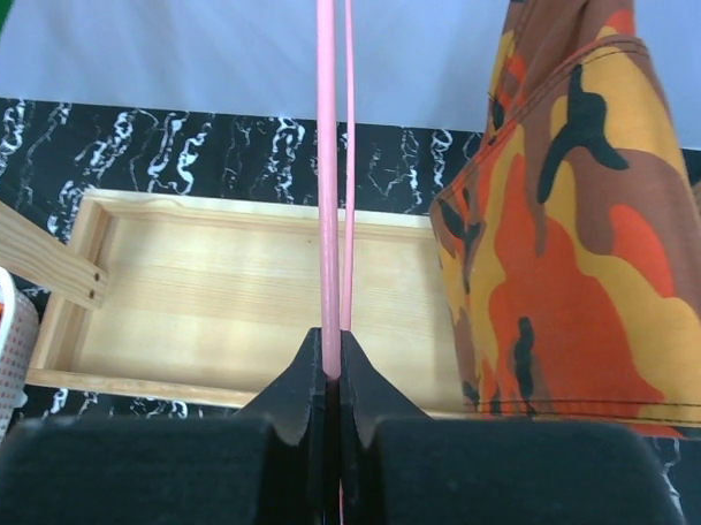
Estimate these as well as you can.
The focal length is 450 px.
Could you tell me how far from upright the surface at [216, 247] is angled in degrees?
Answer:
89
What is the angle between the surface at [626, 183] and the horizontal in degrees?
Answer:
31
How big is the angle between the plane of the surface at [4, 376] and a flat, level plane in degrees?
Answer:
73
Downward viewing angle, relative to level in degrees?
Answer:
69
